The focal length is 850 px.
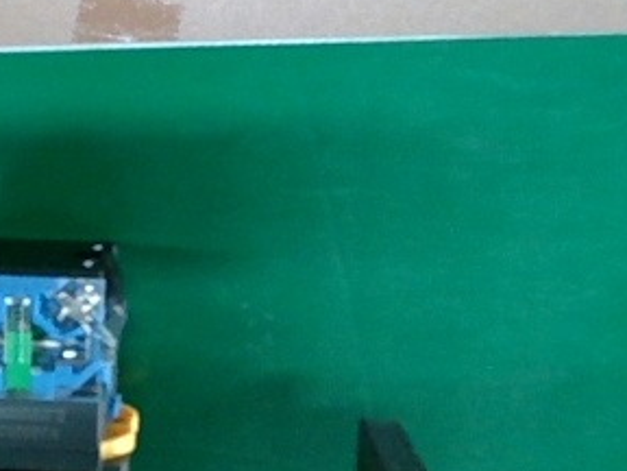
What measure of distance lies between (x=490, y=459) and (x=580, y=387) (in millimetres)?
25

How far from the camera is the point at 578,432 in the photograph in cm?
19.9

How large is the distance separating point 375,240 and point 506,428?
51 mm

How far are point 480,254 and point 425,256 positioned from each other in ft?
0.037

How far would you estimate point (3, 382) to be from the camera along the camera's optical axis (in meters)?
0.146

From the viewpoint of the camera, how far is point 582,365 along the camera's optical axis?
19.5 centimetres

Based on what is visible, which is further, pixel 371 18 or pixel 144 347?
pixel 371 18

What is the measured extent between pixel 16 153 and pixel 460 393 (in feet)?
0.353

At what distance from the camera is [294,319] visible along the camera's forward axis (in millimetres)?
184

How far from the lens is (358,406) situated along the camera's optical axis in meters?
0.191

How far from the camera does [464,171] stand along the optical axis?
18.1 cm

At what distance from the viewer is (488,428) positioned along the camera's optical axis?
0.196 meters

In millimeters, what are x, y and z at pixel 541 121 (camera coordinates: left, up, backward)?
(-46, 24, -180)

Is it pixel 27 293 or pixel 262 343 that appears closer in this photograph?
pixel 27 293

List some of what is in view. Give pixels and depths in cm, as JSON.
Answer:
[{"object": "green button", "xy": [18, 437], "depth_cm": 14.8}]

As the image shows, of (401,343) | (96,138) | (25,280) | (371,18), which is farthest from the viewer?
(371,18)

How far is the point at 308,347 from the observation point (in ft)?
0.611

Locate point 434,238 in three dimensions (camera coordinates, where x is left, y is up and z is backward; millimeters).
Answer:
(-25, 0, -184)
